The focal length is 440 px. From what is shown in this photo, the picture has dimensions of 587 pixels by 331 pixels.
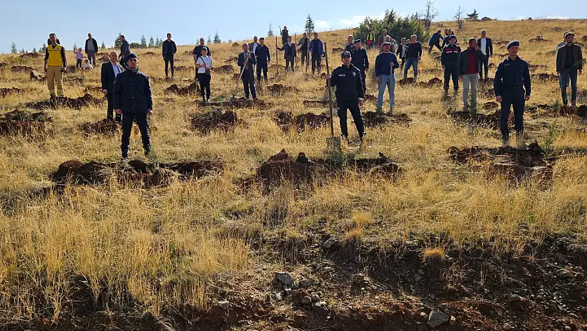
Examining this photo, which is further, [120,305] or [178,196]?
[178,196]

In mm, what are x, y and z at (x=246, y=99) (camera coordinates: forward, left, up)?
(12896, 1381, 1921)

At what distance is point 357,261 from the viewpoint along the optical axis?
15.0ft

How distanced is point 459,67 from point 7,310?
10.6 meters

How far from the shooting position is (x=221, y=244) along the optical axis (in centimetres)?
465

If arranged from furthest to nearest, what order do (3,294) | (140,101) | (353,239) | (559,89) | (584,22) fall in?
(584,22) → (559,89) → (140,101) → (353,239) → (3,294)

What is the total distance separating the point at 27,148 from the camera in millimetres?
7606

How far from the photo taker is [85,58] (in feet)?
68.0

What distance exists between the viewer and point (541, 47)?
25.4 m

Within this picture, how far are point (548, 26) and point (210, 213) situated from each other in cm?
3747

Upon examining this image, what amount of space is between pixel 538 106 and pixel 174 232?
10.4 m

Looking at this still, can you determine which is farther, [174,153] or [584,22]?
[584,22]

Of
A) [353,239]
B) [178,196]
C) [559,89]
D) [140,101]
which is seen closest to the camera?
[353,239]

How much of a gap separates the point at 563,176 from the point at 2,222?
7.09 metres

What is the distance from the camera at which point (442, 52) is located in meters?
12.6

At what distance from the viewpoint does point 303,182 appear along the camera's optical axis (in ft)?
21.0

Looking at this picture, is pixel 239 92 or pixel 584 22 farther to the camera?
pixel 584 22

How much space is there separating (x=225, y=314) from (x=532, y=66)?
19098mm

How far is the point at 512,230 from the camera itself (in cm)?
478

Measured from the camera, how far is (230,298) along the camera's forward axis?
390 centimetres

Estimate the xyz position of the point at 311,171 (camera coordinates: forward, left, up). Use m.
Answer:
(6.83, -0.28, -0.09)

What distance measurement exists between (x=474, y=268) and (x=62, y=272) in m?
3.97

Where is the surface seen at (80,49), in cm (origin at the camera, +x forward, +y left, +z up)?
(2013, 990, 537)
